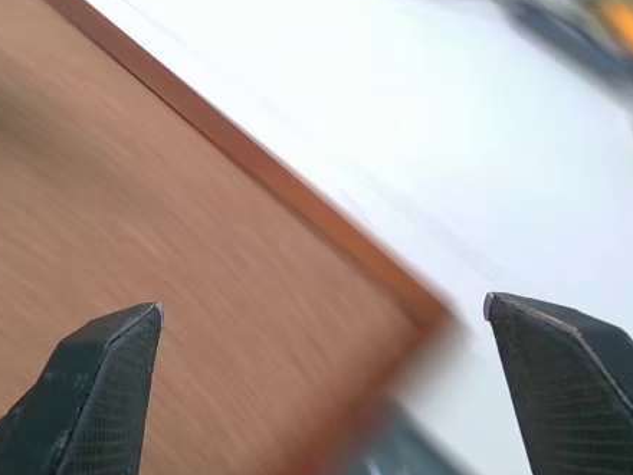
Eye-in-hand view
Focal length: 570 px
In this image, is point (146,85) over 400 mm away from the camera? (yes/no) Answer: No.
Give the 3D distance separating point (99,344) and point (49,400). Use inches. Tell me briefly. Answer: Straight-line distance, point (99,344) to point (49,400): 0.5 in.
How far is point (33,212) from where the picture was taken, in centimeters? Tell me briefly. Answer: From the lens, point (33,212) is about 21.0 cm away.
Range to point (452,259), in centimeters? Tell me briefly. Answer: The distance between the lens and point (452,259) is 28.5 cm.
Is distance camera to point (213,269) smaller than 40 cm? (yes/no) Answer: Yes.
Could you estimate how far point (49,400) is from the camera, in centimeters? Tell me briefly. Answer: In this image, the depth of point (49,400) is roughly 6.5 cm.
